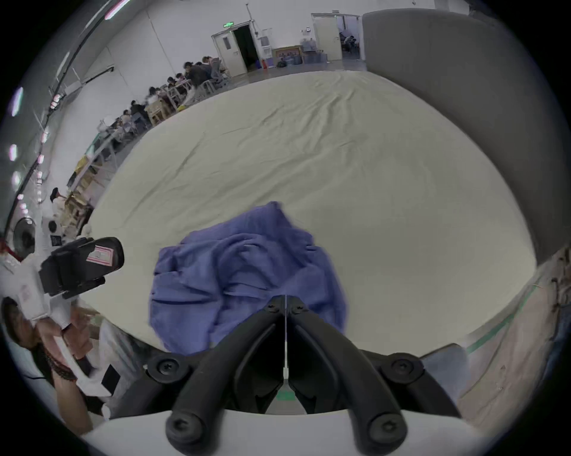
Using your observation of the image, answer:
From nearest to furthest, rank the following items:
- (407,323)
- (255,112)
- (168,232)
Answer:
(407,323) → (168,232) → (255,112)

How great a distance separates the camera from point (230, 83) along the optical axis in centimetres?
374.6

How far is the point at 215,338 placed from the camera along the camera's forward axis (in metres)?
0.14

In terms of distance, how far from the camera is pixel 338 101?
0.46m

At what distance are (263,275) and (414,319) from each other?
0.678ft

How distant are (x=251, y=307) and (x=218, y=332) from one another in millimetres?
46

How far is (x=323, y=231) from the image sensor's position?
0.800 feet

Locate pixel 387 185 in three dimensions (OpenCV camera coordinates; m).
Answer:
(0.182, -0.077, 0.261)

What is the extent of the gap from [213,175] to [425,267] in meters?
0.46

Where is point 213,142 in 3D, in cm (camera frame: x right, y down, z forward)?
(-22.9, -27.1, 46.2)

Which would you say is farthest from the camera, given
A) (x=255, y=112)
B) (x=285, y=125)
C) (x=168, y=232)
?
(x=255, y=112)

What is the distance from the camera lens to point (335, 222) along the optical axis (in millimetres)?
247

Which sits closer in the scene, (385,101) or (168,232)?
(168,232)

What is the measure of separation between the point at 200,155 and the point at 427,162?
23.68 inches

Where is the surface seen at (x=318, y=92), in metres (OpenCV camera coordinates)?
(0.137, -0.564, 0.543)

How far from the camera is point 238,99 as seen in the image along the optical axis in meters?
0.69

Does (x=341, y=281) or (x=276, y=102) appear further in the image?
(x=276, y=102)

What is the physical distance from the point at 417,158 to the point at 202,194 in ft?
1.60

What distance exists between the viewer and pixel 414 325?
0.15 meters

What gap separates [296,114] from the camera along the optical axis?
447 millimetres

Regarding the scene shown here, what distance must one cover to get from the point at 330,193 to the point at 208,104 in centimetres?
107.6

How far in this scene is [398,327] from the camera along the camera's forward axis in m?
0.16
